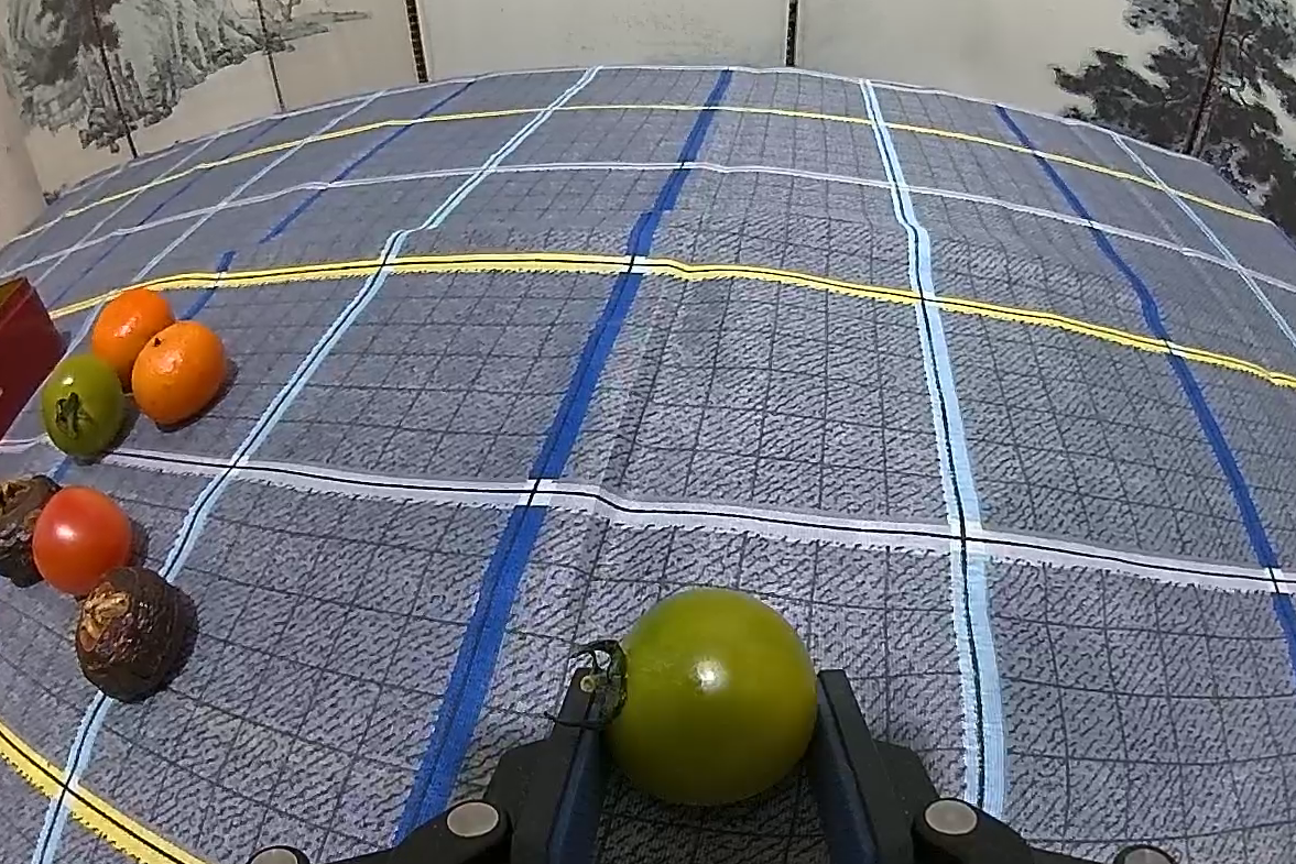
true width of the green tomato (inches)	1.2
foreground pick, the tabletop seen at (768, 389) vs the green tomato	green tomato
